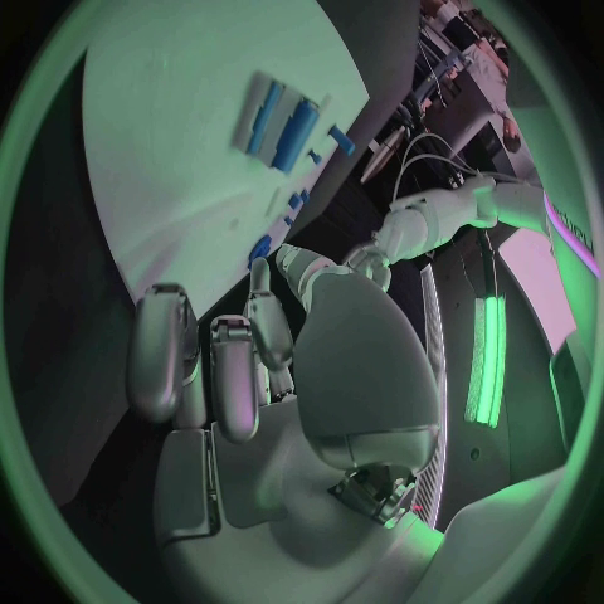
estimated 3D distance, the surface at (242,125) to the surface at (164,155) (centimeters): 6.3
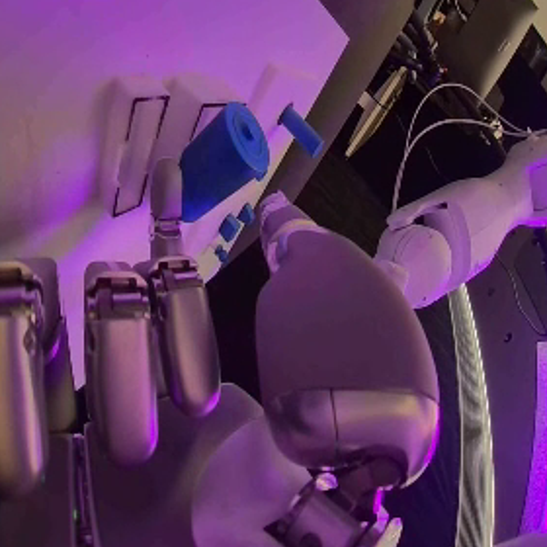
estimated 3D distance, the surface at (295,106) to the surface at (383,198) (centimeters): 258.6
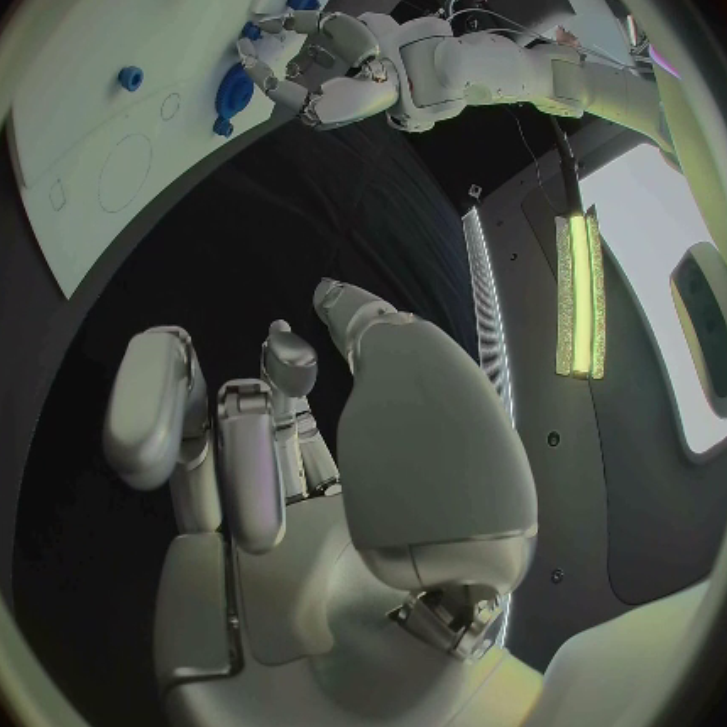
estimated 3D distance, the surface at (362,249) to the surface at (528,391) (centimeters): 145.2
